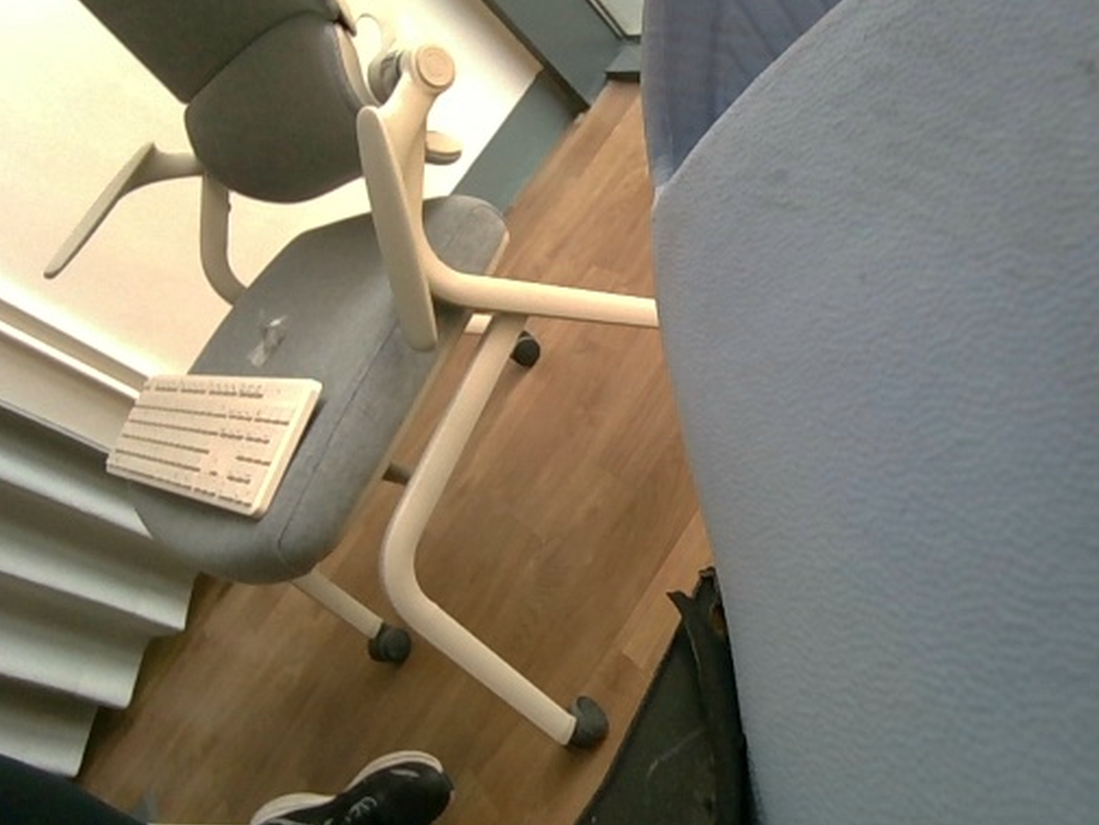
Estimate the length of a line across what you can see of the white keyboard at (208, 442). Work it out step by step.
Real span ≈ 12.3 cm
Edges: (191, 498), (228, 378)
Span in pixels = √((228 − 191)² + (498 − 378)²) = 126 px
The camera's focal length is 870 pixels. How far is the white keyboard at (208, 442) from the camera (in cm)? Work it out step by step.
Distance = focal length × real span ÷ span in pixels = 870 × 12.3 ÷ 126 = 84.9 cm
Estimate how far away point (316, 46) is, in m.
0.828
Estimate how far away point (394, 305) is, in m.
0.793
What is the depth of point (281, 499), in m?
0.739
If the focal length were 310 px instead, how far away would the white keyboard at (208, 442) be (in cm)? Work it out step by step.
Distance = focal length × real span ÷ span in pixels = 310 × 12.3 ÷ 126 = 30.3 cm
